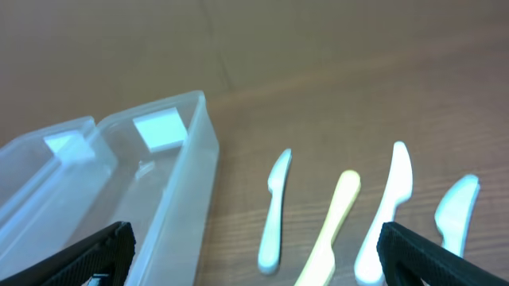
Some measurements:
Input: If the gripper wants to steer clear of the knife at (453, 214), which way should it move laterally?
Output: Left.
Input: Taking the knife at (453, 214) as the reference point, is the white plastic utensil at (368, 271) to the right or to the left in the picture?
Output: Left.
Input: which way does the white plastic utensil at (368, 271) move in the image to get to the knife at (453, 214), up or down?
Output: Up.
